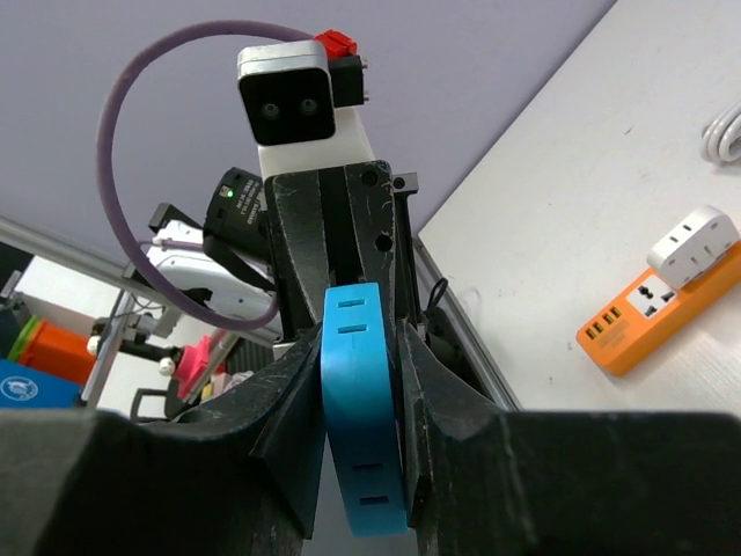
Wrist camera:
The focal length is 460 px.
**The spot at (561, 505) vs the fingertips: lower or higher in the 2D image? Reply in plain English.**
In the 2D image, the spot at (561, 505) appears lower than the fingertips.

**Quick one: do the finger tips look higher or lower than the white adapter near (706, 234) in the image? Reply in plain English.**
The finger tips are lower in the image.

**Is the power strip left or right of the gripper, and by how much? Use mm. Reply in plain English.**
The lateral offset of the power strip from the gripper fingertips is 250 millimeters right.

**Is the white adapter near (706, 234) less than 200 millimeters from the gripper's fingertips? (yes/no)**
no

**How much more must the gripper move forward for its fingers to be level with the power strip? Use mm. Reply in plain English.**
The power strip lies ahead of the gripper tips, along the gripper axis, by 158 millimeters.

